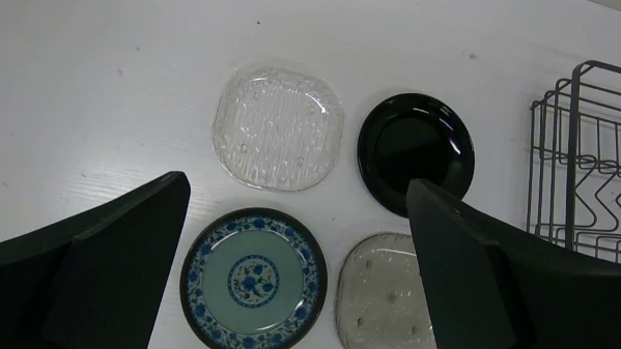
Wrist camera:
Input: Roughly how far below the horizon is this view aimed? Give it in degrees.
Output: 77 deg
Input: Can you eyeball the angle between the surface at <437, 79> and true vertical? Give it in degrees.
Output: 90 deg
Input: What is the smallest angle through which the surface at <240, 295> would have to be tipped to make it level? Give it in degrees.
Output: 1 deg
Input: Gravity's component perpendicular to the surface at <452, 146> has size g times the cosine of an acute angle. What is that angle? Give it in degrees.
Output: 26 deg
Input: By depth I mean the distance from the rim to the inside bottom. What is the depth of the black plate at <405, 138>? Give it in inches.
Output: 0.5 in
